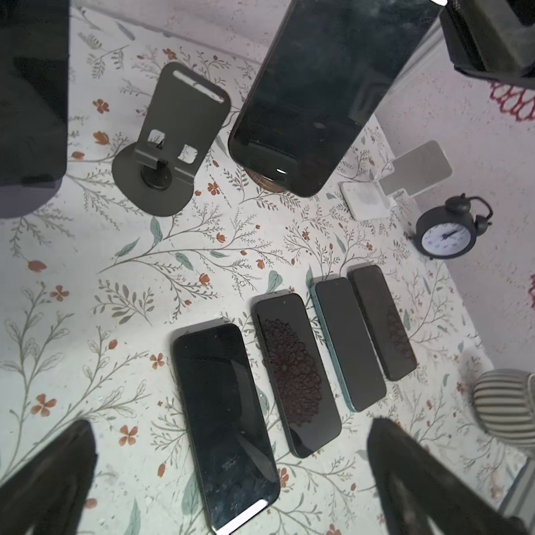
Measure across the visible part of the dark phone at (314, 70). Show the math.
True size ≈ 6.9 cm
Edge pixels: (272, 42), (373, 111)
Size in the image = √((373 − 272)² + (111 − 42)²) = 122 px
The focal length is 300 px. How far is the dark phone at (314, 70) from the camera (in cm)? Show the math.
Distance = focal length × true size / size in the image = 300 × 6.9 / 122 = 17.0 cm
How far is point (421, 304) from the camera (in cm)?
50.1
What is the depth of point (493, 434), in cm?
44.8
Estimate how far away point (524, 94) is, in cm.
52.7
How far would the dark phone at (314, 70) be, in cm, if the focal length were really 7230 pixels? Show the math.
Distance = focal length × true size / size in the image = 7230 × 6.9 / 122 = 408.9 cm
